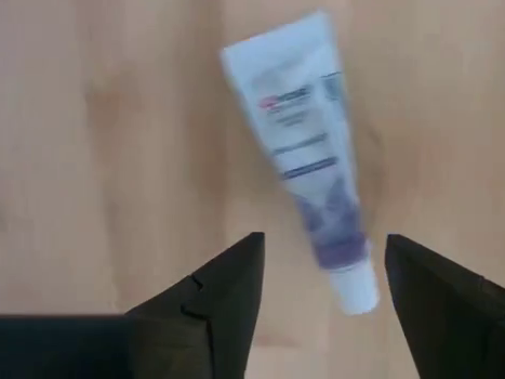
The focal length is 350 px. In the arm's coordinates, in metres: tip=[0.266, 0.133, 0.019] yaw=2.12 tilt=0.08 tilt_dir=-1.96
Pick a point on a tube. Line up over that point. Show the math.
Tube: at (281, 65)
Where the gripper would land: (332, 233)
Offset right in the picture: about -0.019 m
Offset up in the picture: about 0.054 m
Picture right, in the arm's axes = (cos(yaw), sin(yaw)) = (cos(2.12), sin(2.12)) = (-0.522, 0.853)
Picture up, in the arm's axes = (-sin(yaw), cos(yaw)) = (-0.853, -0.522)
Move = offset right * picture right + offset up * picture up = -0.019 * (-0.522, 0.853) + 0.054 * (-0.853, -0.522) = (-0.036, -0.044) m
New position = tip + move = (0.266, 0.133) + (-0.036, -0.044) = (0.230, 0.089) m
Length of the move = sqrt((-0.036)^2 + (-0.044)^2) = 0.057 m
Lined up already (within 0.02 m)? 0.057 >= 0.02, so no
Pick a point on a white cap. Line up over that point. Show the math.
White cap: at (353, 279)
Where the gripper would land: (332, 233)
Offset right in the picture: about 0.007 m
Offset up in the picture: about -0.017 m
Picture right, in the arm's axes = (cos(yaw), sin(yaw)) = (cos(2.12), sin(2.12)) = (-0.522, 0.853)
Picture up, in the arm's axes = (-sin(yaw), cos(yaw)) = (-0.853, -0.522)
Move = offset right * picture right + offset up * picture up = 0.007 * (-0.522, 0.853) + (-0.017) * (-0.853, -0.522) = (0.011, 0.015) m
New position = tip + move = (0.266, 0.133) + (0.011, 0.015) = (0.277, 0.148) m
Length of the move = sqrt(0.011^2 + 0.015^2) = 0.019 m
Lined up already (within 0.02 m)? 0.019 < 0.02, so yes
